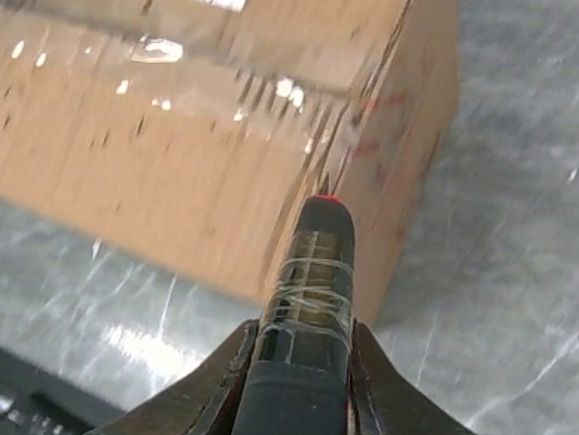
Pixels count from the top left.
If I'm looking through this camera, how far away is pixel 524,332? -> about 0.381 meters
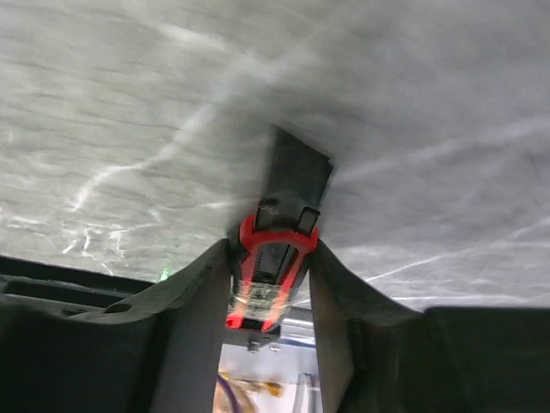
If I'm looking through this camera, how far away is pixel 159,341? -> about 0.061 meters
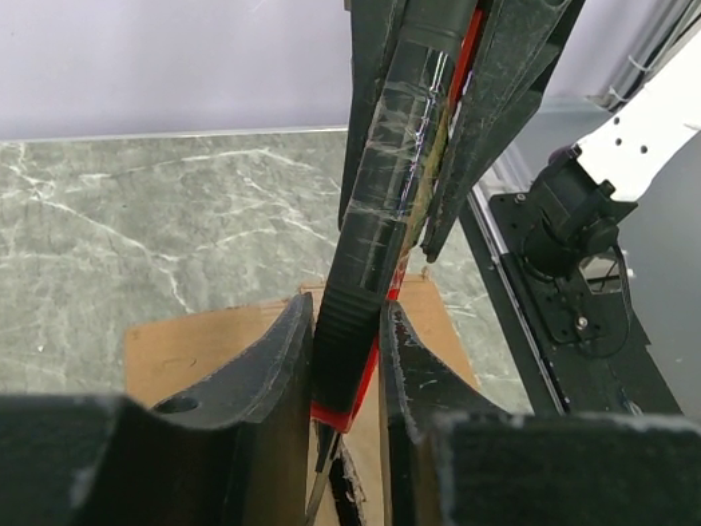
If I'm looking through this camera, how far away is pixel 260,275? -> about 0.541 meters
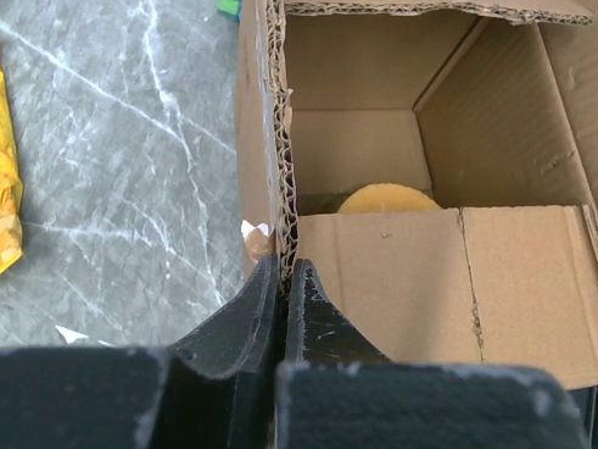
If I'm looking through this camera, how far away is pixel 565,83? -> about 0.291 meters
